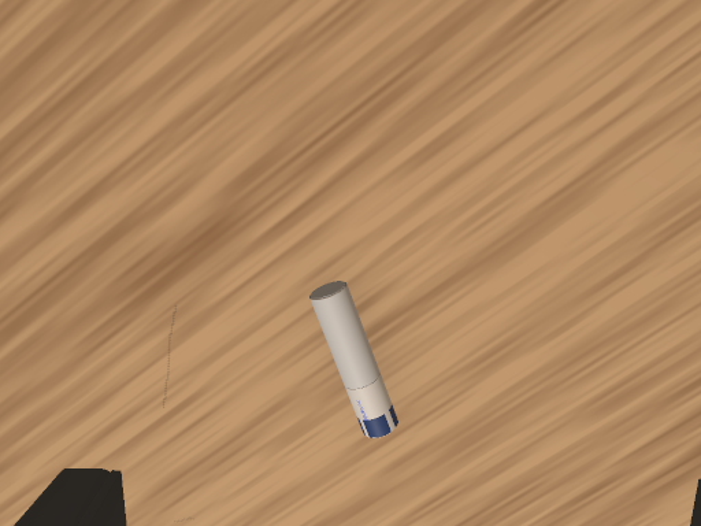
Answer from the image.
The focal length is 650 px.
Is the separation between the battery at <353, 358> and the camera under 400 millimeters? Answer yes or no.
Yes.
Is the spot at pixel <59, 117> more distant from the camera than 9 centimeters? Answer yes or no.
Yes.
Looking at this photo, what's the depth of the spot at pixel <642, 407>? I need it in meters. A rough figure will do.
Approx. 0.19 meters.
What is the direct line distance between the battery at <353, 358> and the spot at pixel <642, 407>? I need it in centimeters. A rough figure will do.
Approx. 9 centimeters.
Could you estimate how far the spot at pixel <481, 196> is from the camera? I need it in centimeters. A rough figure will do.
Approx. 17 centimeters.
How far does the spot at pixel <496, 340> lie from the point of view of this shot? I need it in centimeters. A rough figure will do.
Approx. 18 centimeters.
